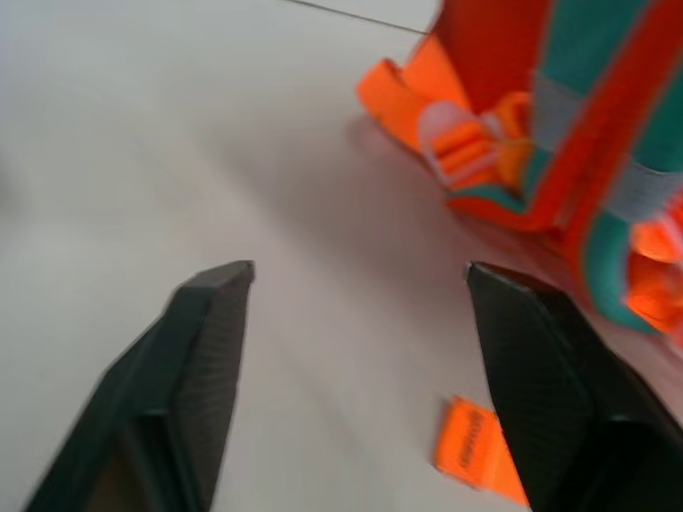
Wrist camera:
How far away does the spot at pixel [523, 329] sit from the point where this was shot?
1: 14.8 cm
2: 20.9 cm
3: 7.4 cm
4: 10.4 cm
3

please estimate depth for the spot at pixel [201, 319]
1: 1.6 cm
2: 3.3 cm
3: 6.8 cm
3

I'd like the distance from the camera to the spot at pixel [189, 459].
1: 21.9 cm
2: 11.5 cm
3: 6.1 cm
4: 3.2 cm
3

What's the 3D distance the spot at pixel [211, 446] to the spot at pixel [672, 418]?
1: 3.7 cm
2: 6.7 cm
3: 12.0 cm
2

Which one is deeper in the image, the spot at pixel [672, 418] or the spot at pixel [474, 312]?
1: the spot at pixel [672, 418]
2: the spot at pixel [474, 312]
2

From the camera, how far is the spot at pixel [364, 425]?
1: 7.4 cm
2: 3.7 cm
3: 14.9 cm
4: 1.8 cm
3

